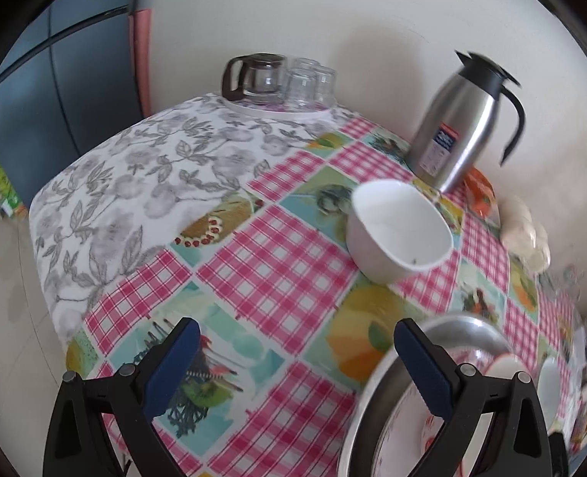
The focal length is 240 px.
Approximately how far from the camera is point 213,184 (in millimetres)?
285

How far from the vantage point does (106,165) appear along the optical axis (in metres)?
0.289

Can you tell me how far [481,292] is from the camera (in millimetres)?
247

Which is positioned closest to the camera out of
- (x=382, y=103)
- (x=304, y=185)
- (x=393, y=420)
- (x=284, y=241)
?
(x=393, y=420)

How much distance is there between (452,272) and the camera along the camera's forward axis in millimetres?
259

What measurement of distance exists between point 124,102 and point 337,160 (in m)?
1.235

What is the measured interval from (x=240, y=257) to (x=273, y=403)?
0.139 meters

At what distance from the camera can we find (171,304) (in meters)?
0.187

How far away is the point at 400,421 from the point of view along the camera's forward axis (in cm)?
12.1

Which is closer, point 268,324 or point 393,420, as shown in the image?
point 393,420

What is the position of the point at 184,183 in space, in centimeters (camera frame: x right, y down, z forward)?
(-14.3, -7.3, 28.0)

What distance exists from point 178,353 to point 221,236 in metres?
0.170

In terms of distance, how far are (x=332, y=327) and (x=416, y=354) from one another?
125mm

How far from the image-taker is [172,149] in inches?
12.73

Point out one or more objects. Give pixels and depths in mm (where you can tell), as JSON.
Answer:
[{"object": "glass carafe", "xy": [254, 78]}, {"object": "plain white bowl", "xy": [400, 231], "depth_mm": 270}, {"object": "pan", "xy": [377, 377], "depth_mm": 123}]

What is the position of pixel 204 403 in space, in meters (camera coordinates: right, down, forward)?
(-0.070, 0.126, 0.140)

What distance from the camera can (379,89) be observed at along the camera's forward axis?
0.457 metres

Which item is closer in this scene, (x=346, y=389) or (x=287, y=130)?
(x=346, y=389)
